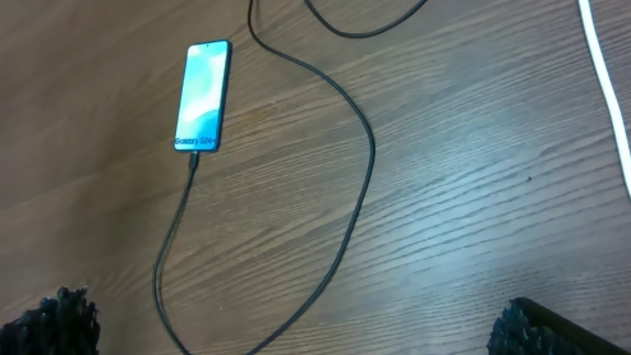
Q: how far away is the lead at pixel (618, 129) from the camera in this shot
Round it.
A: About 37 centimetres.
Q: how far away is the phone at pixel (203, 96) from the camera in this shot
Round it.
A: About 57 centimetres.
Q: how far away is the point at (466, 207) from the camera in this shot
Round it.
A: About 42 centimetres.
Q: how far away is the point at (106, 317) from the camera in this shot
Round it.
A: About 59 centimetres.
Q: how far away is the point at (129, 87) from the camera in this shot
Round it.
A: About 64 centimetres.
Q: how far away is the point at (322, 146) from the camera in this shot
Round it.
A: About 49 centimetres.
